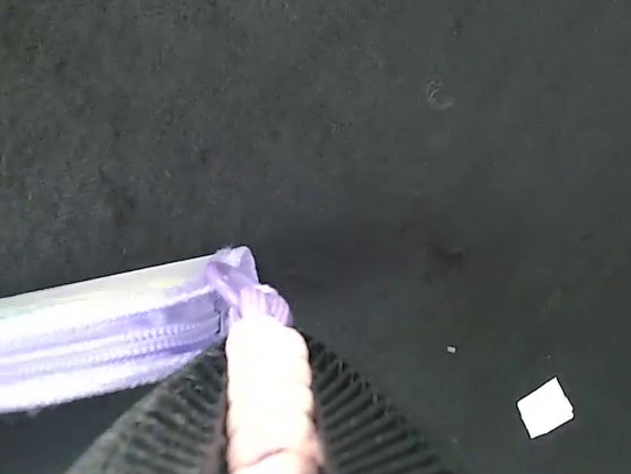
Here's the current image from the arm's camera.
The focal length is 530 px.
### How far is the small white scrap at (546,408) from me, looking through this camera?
26.3 cm

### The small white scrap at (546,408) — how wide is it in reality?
2.5 cm

